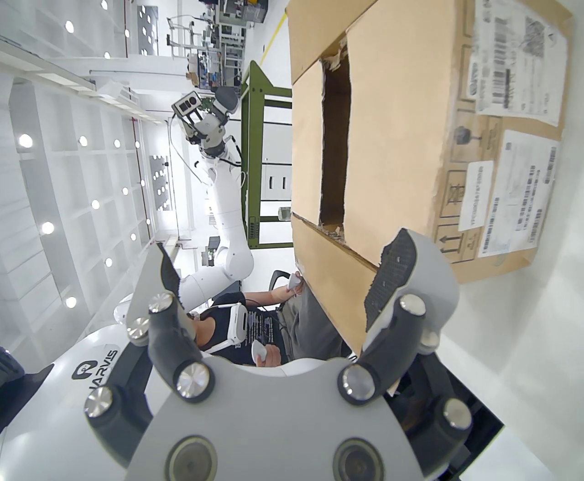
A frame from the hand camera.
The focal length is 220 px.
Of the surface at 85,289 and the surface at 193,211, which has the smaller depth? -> The surface at 85,289
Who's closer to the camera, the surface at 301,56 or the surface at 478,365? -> The surface at 478,365
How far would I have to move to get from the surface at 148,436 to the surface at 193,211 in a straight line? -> 7.25 meters
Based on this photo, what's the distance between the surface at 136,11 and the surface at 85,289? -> 6.83 meters
